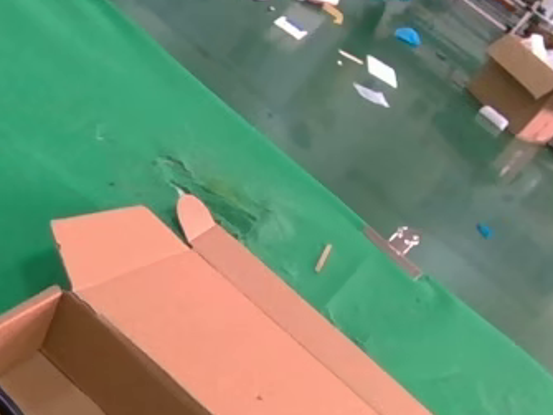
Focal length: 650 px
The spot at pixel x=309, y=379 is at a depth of 0.463 metres.
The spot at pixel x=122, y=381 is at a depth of 0.351 metres.
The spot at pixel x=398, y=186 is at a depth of 2.935 metres.
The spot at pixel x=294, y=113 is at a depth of 2.940 metres.
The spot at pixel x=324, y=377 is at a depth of 0.476 metres.
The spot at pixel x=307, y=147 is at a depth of 2.753 metres.
